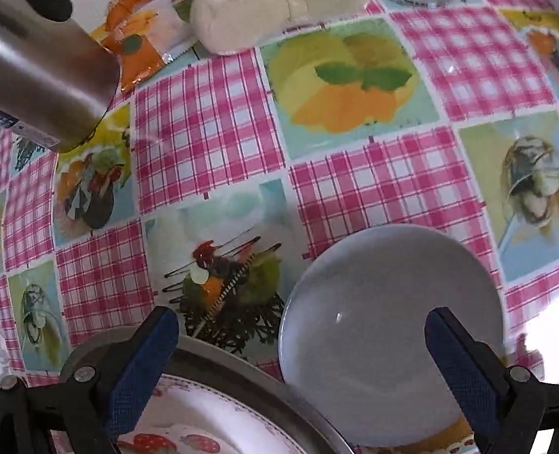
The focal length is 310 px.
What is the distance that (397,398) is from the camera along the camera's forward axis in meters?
0.147

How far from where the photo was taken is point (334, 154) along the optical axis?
0.200m

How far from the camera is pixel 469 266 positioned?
12.9cm

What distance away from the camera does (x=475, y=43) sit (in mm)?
187

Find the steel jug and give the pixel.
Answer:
(18,67)

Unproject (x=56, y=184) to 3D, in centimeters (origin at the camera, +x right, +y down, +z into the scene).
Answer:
(-23.8, -4.5, 25.9)

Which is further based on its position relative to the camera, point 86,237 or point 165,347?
point 86,237

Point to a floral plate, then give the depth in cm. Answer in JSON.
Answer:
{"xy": [281, 449], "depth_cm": 14.5}

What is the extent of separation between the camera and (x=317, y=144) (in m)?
0.203

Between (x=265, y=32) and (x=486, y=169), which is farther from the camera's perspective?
(x=265, y=32)

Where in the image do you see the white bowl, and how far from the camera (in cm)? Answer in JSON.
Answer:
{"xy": [388, 340], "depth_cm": 16.1}

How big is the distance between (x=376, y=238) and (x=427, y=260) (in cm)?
3.2

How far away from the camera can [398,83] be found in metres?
0.196

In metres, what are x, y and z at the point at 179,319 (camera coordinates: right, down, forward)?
(-0.074, 0.068, 0.209)

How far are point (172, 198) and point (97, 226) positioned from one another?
8.6cm

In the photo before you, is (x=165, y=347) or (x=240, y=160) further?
(x=240, y=160)

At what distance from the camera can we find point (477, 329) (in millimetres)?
131

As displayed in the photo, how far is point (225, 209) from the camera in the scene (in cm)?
21.2

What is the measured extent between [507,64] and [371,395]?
276 mm

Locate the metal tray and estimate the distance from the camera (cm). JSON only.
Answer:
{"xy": [301, 410], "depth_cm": 12.5}

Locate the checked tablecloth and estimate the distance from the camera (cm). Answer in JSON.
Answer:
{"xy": [212, 121], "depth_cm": 22.3}

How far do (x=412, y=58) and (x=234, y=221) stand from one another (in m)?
0.185
